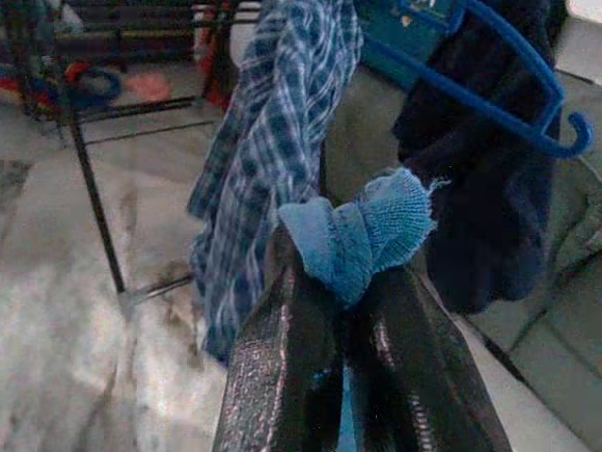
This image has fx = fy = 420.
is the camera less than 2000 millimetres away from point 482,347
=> yep
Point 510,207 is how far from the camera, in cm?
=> 41.8
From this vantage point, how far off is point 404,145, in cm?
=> 60.0
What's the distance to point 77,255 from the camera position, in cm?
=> 100.6
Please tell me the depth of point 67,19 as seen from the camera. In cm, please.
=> 69.1
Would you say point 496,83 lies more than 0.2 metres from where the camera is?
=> yep
